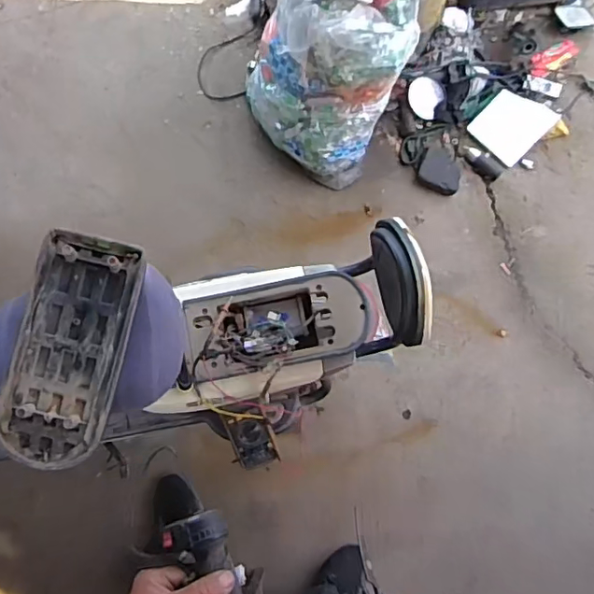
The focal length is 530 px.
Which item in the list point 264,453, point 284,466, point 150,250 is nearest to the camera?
point 264,453

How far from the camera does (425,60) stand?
158.8cm

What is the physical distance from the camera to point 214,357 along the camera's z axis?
2.905 feet

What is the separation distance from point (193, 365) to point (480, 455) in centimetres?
87.5

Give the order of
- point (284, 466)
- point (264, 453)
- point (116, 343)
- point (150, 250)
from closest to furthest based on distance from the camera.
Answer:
point (116, 343) < point (264, 453) < point (284, 466) < point (150, 250)

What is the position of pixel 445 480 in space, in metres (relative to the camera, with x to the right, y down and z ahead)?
(0.372, 0.462, 1.342)

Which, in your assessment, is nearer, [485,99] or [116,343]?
[116,343]

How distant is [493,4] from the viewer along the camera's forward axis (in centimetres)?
162.4

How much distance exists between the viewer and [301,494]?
1360 millimetres

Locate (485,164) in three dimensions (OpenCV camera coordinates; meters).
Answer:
(0.522, -0.366, 1.547)

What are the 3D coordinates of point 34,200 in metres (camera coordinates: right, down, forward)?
(-0.768, -0.282, 1.515)

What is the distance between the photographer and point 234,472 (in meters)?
1.375

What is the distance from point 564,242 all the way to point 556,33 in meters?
0.595

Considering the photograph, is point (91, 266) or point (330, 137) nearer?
point (91, 266)

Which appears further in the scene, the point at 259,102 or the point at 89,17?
the point at 89,17

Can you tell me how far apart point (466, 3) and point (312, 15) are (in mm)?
695

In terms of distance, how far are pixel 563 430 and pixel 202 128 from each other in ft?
4.274

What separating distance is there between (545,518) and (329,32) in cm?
125.7

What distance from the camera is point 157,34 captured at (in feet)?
5.369

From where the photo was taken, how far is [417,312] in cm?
72.1

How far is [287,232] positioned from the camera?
153.9 centimetres

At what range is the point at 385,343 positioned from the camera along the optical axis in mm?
865

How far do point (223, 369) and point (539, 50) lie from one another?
1.268 m
